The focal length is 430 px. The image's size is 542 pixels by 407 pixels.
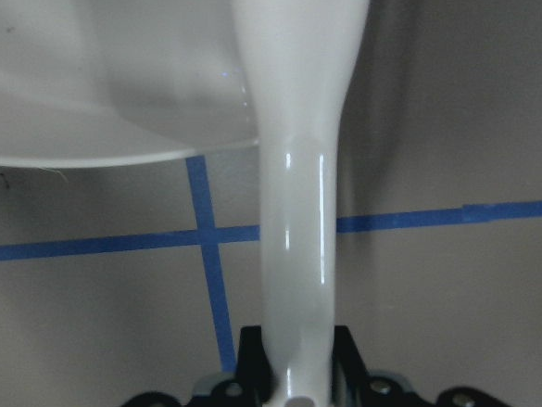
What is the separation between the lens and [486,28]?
0.606 ft

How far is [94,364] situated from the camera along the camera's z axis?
0.885ft

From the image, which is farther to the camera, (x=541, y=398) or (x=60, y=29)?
(x=541, y=398)

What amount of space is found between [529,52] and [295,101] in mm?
138

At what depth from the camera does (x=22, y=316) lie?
25.2cm

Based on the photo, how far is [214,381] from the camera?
119 mm

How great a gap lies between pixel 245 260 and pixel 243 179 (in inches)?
1.90

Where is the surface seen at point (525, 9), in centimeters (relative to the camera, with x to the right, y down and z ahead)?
(10.7, -8.2, 18.1)

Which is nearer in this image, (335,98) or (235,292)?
(335,98)

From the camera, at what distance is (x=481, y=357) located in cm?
27.2

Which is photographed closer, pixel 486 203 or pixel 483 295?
pixel 486 203

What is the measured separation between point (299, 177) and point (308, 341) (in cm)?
4.8

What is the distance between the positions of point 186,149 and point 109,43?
51 mm

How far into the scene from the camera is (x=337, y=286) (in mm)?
246

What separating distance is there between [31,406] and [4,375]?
3.1cm

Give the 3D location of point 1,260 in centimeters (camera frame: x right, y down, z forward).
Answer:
(-14.9, 3.1, 23.4)

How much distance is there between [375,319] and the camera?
0.26 metres

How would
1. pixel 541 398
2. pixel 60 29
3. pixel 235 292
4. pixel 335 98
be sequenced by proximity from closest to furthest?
1. pixel 335 98
2. pixel 60 29
3. pixel 235 292
4. pixel 541 398

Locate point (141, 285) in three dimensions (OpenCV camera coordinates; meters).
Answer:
(-0.074, 0.046, 0.243)

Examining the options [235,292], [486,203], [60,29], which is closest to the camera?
[60,29]

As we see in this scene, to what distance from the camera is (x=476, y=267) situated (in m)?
0.24

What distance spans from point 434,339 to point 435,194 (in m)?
0.10

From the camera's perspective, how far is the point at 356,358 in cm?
13.4
